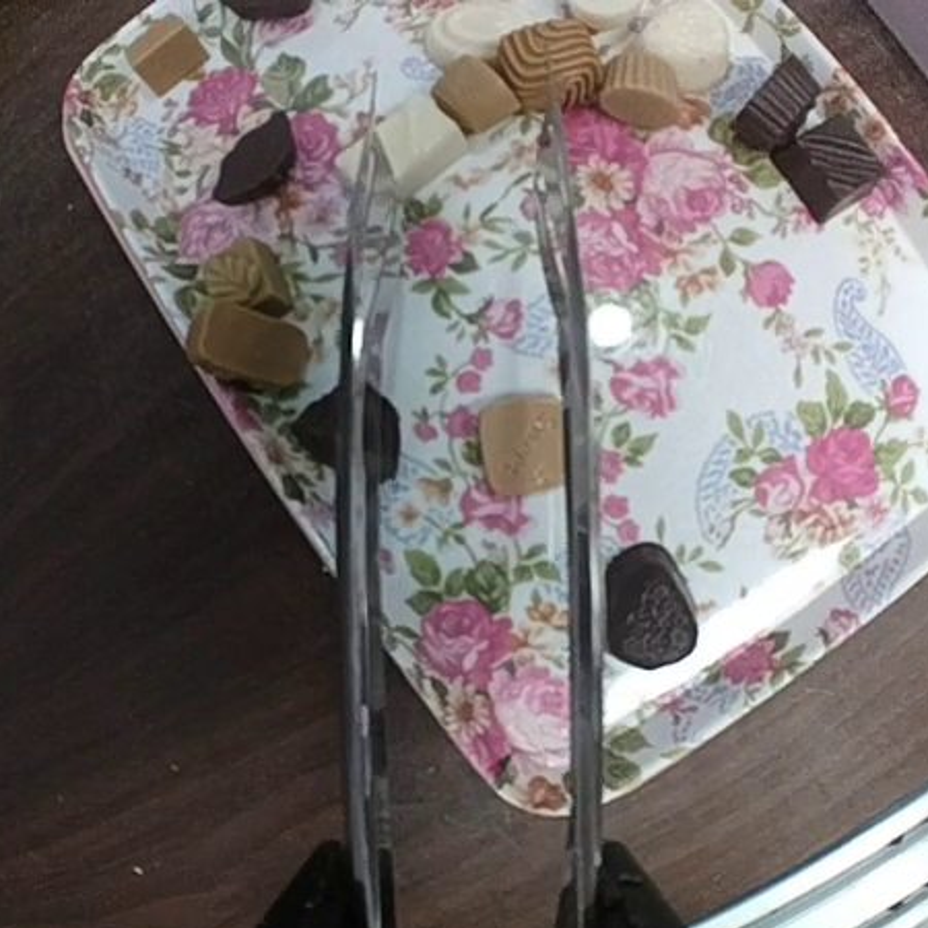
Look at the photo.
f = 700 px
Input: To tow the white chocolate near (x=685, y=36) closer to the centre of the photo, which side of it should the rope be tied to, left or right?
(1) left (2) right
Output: (1) left
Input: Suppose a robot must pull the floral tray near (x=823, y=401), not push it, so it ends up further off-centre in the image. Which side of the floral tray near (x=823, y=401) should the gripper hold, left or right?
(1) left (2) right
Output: (2) right
